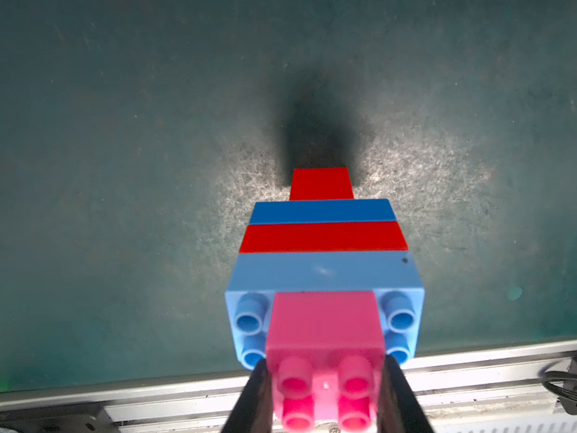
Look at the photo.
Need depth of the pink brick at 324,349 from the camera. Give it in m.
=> Seen from the camera, the pink brick at 324,349 lies at a depth of 0.076m.
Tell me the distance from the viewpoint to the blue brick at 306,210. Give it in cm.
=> The blue brick at 306,210 has a depth from the camera of 12.3cm.
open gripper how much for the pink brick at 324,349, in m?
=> The width of the pink brick at 324,349 is 0.029m.
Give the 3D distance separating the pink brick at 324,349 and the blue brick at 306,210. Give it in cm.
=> A string stretched from the pink brick at 324,349 to the blue brick at 306,210 would measure 5.7cm.
